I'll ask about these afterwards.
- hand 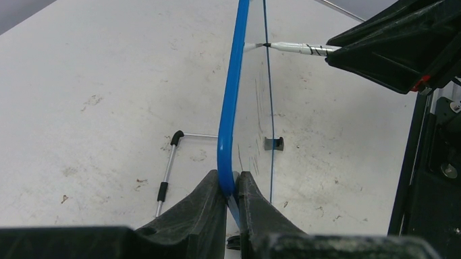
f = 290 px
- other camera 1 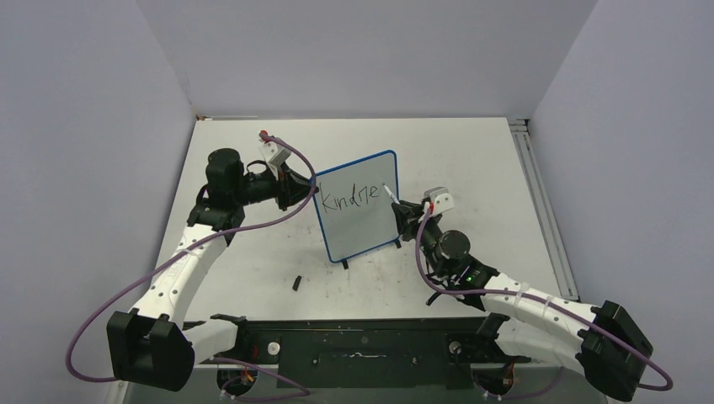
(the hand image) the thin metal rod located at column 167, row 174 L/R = left
